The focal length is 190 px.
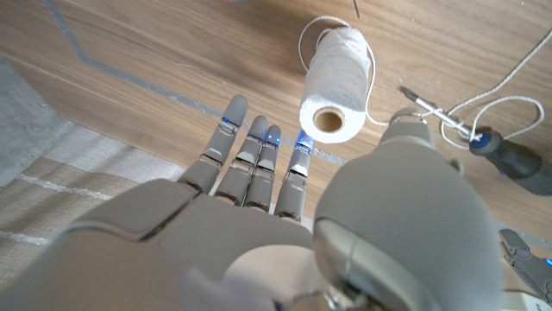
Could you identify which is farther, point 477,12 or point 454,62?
point 454,62

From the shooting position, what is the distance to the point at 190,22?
222 millimetres

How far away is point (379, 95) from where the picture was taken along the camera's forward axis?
0.727 ft

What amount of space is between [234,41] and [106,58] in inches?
9.19

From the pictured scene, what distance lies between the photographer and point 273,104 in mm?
278

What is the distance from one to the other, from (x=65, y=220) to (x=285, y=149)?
0.477 metres

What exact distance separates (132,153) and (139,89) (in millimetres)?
238

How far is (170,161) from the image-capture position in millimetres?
506

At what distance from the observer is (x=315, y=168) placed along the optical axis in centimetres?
35.9

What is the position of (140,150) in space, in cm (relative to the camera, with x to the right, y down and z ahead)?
(-35.5, -2.4, 51.2)

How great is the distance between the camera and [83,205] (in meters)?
0.419

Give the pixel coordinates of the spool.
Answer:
[339,86]

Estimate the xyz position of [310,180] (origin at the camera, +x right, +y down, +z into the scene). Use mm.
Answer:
(77, 37, 390)

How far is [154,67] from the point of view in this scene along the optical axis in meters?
0.290

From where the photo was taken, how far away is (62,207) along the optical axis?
408 millimetres

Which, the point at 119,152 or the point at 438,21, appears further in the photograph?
the point at 119,152

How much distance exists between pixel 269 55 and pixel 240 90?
0.228ft

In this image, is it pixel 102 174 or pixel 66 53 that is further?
pixel 102 174
